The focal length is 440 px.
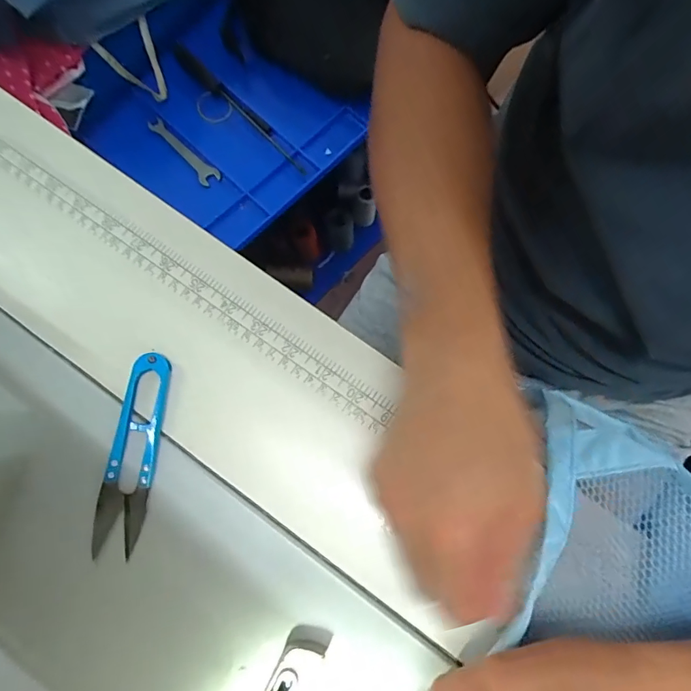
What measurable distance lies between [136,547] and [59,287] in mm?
176

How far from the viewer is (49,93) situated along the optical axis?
1.946ft

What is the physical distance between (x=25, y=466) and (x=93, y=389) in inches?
2.25

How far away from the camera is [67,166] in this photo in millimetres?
315

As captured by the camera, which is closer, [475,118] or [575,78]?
[575,78]

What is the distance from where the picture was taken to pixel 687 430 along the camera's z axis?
1.403 ft

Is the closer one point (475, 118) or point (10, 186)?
point (475, 118)

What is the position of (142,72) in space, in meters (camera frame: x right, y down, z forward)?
(-0.303, -0.408, 0.663)

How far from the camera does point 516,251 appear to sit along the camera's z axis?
357 mm

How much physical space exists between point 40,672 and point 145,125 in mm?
624

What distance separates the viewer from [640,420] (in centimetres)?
41.7

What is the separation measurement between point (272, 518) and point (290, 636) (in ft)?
0.21

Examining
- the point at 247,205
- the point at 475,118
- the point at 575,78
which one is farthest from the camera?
the point at 247,205

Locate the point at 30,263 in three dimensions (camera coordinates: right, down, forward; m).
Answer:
(-0.214, -0.056, 0.302)

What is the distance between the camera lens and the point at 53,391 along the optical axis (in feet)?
0.93

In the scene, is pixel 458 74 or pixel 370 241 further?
pixel 370 241

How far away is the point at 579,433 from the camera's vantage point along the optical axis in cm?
27.7

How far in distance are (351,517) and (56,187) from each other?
30.1 centimetres

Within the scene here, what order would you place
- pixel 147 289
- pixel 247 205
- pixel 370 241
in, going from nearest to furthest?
pixel 147 289 < pixel 247 205 < pixel 370 241

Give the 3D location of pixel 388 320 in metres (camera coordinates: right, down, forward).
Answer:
(0.042, -0.025, 0.434)

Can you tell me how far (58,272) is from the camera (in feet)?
0.98

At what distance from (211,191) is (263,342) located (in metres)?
0.40

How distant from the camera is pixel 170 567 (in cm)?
26.1
